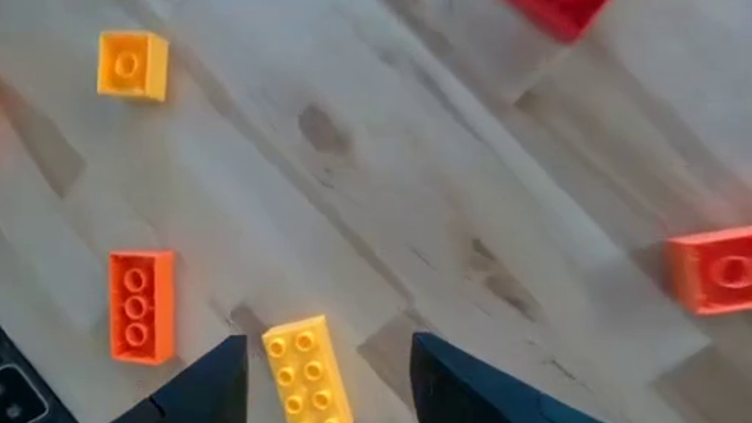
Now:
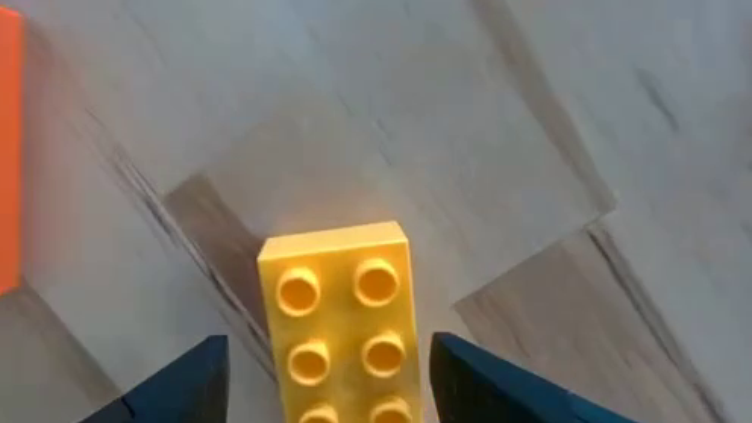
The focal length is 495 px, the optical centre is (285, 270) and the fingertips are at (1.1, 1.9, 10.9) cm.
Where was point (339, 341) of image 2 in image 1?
[296, 366]
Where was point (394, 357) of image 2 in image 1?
[317, 371]
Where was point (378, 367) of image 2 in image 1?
[311, 376]
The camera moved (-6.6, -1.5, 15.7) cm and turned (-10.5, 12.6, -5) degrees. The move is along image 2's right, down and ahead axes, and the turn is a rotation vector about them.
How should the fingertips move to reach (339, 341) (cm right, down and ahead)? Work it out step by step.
Match in image 1: (296, 366)
Lens distortion: small
Without the rotation = (296, 366) rotated by (10.5, -12.6, 5) degrees = (182, 271)
Disparity in x = 182 − 339 = -157 px
Pixels from centre = 182 − 285 = -103 px
Depth = (focal length × move right − pixels from centre × move ahead) / disparity = (495 × (-6.6) − (-103) × 15.7) / (-157) = (-3267 − (-1617.1)) / (-157) = -1649.9 / (-157) = 10.5 cm
Right of the camera = (x − centre x) × depth / focal length = (339 − 285) × 10.5 / 495 = 1.1 cm
Down from the camera = (y − centre y) × depth / focal length = (341 − 270) × 10.5 / 495 = 1.5 cm
From the fingertips = (right, down, depth) − fingertips = (1.1, 1.5, 10.5) − (1.1, 1.9, 10.9) = (0.0, -0.4, -0.4) cm
Between the fingers? yes
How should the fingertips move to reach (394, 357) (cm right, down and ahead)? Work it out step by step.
Match in image 1: (317, 371)
Lens distortion: small
Without the rotation = (317, 371) rotated by (10.5, -12.6, 5) degrees = (203, 277)
Disparity in x = 203 − 394 = -191 px
Pixels from centre = 203 − 285 = -82 px
Depth = (focal length × move right − pixels from centre × move ahead) / disparity = (495 × (-6.6) − (-82) × 15.7) / (-191) = (-3267 − (-1287.4)) / (-191) = -1979.6 / (-191) = 10.4 cm
Right of the camera = (x − centre x) × depth / focal length = (394 − 285) × 10.4 / 495 = 2.3 cm
Down from the camera = (y − centre y) × depth / focal length = (357 − 270) × 10.4 / 495 = 1.8 cm
From the fingertips = (right, down, depth) − fingertips = (2.3, 1.8, 10.4) − (1.1, 1.9, 10.9) = (1.2, -0.1, -0.5) cm
Between the fingers? yes
